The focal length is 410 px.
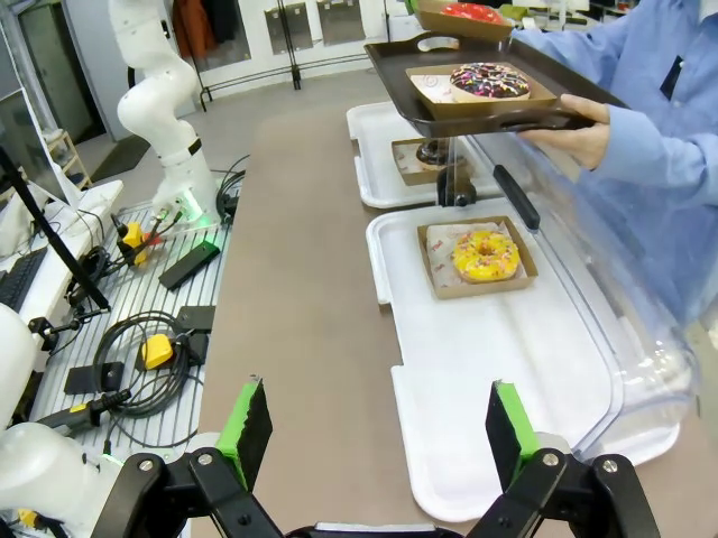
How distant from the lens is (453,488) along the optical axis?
13.92 inches

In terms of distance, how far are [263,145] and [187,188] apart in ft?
0.72

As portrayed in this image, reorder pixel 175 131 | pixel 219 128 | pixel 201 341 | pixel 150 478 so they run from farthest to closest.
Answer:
pixel 219 128
pixel 175 131
pixel 201 341
pixel 150 478

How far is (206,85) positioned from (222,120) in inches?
31.86

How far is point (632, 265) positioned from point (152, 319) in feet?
2.60

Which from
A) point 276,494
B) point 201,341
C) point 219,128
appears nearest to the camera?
point 276,494

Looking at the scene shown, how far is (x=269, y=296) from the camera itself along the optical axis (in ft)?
1.91

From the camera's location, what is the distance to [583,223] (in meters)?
0.33

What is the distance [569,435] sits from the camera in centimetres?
36.9

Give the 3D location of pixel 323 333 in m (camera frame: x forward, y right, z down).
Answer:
(0.522, -0.047, 0.071)

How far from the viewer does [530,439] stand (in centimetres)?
9.9

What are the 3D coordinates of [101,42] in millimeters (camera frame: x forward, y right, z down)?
(2898, -2519, -2311)

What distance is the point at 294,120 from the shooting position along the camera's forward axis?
1.04 m

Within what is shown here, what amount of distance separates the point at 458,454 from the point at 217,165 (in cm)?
267.7

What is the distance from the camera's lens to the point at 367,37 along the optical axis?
3502 millimetres

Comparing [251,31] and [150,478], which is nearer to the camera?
[150,478]

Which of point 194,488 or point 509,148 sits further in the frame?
point 509,148

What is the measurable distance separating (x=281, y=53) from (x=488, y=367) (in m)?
3.98

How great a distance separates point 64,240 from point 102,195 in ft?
0.67

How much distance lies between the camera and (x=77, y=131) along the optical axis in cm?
379.6

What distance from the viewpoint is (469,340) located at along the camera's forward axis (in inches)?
18.76

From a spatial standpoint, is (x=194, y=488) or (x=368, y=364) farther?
(x=368, y=364)

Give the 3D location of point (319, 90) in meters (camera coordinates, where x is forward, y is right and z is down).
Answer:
(3.413, -0.369, -1.713)
